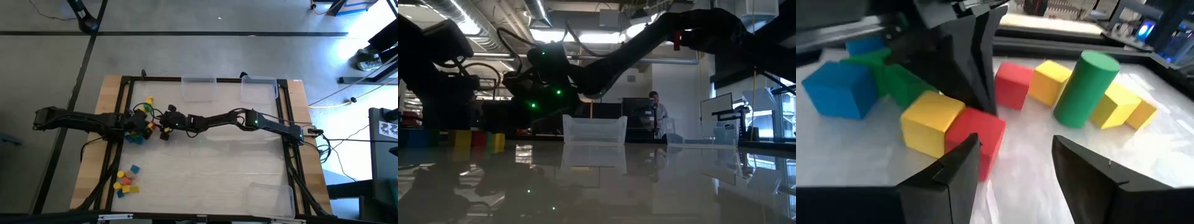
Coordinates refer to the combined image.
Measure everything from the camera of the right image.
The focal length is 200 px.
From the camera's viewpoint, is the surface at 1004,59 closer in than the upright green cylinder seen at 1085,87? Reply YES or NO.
NO.
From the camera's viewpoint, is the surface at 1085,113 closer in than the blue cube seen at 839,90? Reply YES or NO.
NO.
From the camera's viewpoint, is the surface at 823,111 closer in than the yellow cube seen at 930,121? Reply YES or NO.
NO.
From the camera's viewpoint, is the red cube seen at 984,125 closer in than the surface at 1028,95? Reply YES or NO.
YES.
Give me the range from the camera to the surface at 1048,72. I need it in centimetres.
19 centimetres.
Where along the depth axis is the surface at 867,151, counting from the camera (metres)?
0.13 metres.
